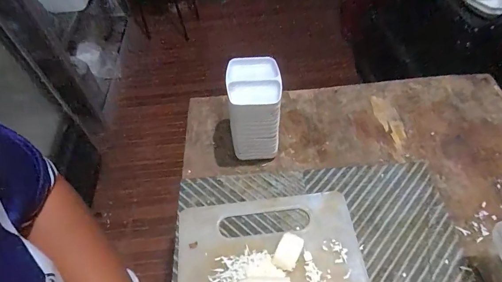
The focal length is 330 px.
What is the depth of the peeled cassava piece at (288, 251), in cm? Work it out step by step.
Endpoints: (295, 234), (280, 269)
Actual size ~ 5.1 cm
Size in the image = sqrt((295 - 280)**2 + (269 - 234)**2) = 38 px
Distance = focal length * actual size / size in the image = 330 * 5.1 / 38 = 44.3 cm
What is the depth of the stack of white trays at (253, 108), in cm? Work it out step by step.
Endpoints: (252, 57), (258, 159)
Actual size ~ 16.9 cm
Size in the image = sqrt((258 - 252)**2 + (159 - 57)**2) = 102 px
Distance = focal length * actual size / size in the image = 330 * 16.9 / 102 = 54.7 cm
